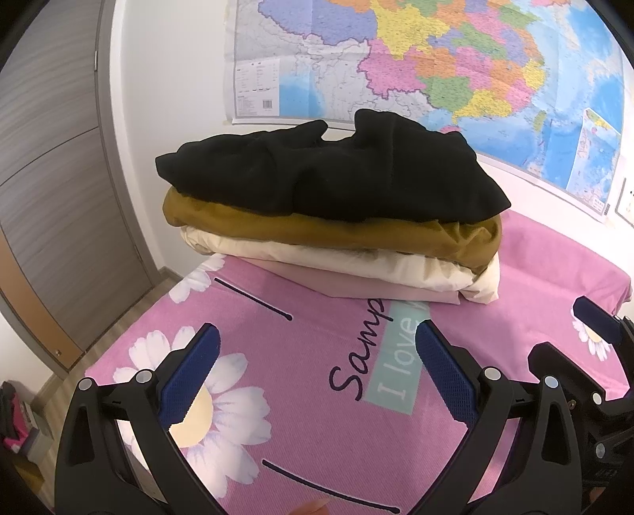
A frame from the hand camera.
Nearer to camera: the pink flowered sheet @ 301,396, or the large map @ 416,71? -> The pink flowered sheet.
What's the distance from my viewpoint to the surface at 352,441? (Unit: centimetres) -> ~16.6 cm.
Find the distance between the surface at 219,195 and the camera. (Unit: centimetres) -> ~26.2 cm.
Looking at this photo, what's the depth of the black garment @ 337,174? (Unit: centimetres) -> ~21.8 cm.
How far is the surface at 139,275 from me, looking through this camera? (Unit: centimetres) -> ~112.8 cm.
Which one is deeper in the image, the surface at 520,214 or the surface at 155,284? -> The surface at 155,284.
between the surface at 380,109 and the surface at 146,104 which is further from camera -> The surface at 146,104.
